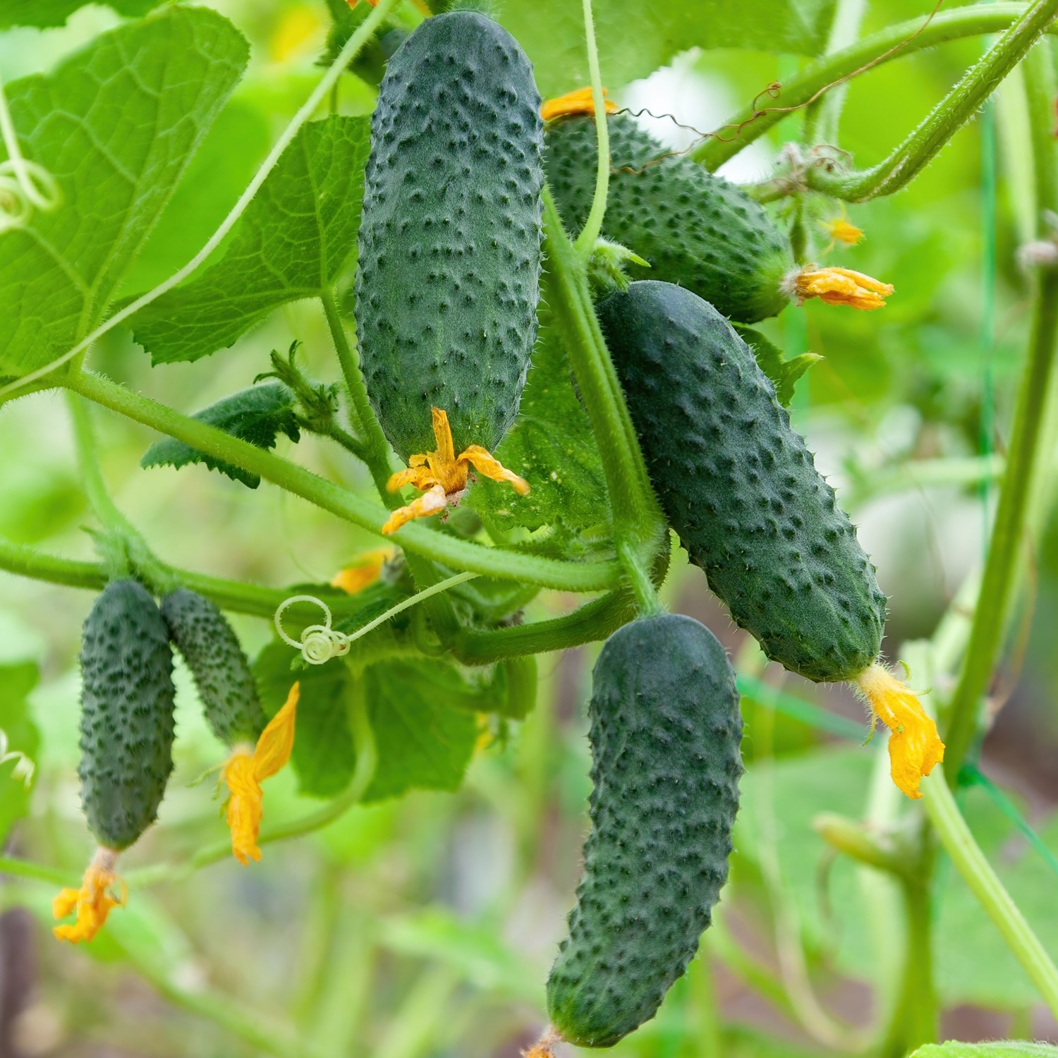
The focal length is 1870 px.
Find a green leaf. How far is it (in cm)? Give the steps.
Location: (271, 247)
Edges: (163, 362), (368, 120)
Span in the image = sqrt((368 - 163)**2 + (362 - 120)**2) = 317 px
True span ~ 7.6 cm
Depth = focal length * true span / span in the image = 1870 * 7.6 / 317 = 44.8 cm
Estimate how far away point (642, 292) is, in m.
0.421
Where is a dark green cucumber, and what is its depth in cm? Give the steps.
Location: (452, 234)
Edges: (429, 450), (465, 12)
Span in the image = sqrt((465 - 429)**2 + (450 - 12)**2) = 439 px
True span ~ 9.1 cm
Depth = focal length * true span / span in the image = 1870 * 9.1 / 439 = 38.8 cm
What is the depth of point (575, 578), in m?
0.425
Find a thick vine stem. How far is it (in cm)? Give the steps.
Location: (345, 499)
Edges: (61, 380), (607, 587)
Span in the image = sqrt((607 - 61)**2 + (587 - 380)**2) = 584 px
True span ~ 13.6 cm
Depth = focal length * true span / span in the image = 1870 * 13.6 / 584 = 43.5 cm
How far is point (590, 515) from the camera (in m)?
0.451
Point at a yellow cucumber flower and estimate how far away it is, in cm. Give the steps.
Location: (253, 776)
Edges: (232, 853), (295, 683)
Span in the image = sqrt((295 - 232)**2 + (853 - 683)**2) = 181 px
True span ~ 4.2 cm
Depth = focal length * true span / span in the image = 1870 * 4.2 / 181 = 43.4 cm
